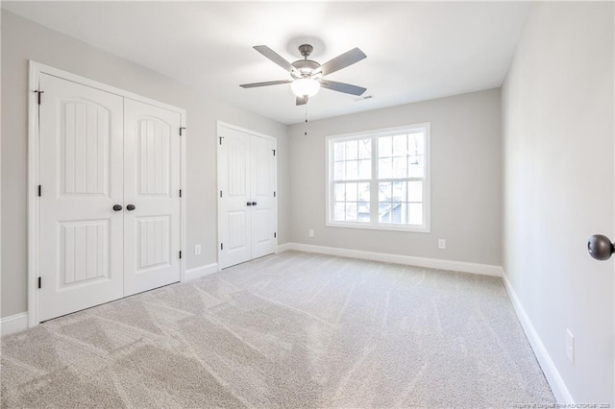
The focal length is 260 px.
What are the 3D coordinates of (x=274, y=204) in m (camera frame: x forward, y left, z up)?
(4.88, 0.62, 0.01)

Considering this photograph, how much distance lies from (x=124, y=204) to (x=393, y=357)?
287cm

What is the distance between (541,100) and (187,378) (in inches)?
110

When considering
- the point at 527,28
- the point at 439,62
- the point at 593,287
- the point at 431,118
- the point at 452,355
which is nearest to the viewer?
the point at 593,287

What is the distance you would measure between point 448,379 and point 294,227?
155 inches

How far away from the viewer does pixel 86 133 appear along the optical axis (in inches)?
96.3

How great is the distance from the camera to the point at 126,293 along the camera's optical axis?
2756 millimetres

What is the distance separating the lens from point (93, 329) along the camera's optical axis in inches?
82.0

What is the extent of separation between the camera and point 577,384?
3.88 ft

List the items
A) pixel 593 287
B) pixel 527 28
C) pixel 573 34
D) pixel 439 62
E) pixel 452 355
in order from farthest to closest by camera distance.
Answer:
pixel 439 62 > pixel 527 28 > pixel 452 355 > pixel 573 34 > pixel 593 287

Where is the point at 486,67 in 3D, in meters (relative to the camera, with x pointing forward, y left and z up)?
(2.89, -1.98, 1.51)

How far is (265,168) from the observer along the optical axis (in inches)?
184

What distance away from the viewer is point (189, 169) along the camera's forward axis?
11.1 feet

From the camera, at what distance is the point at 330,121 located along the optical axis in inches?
188

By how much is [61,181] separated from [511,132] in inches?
170

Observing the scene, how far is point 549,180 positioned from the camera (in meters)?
1.56

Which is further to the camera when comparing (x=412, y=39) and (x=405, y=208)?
(x=405, y=208)

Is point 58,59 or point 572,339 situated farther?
point 58,59

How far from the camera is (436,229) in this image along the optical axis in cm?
388

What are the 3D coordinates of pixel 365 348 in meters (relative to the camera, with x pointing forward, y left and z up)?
(1.83, -0.41, -1.01)

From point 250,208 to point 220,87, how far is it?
1.86m

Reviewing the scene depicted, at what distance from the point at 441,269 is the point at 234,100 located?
3907 millimetres

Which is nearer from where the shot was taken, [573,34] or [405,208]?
[573,34]
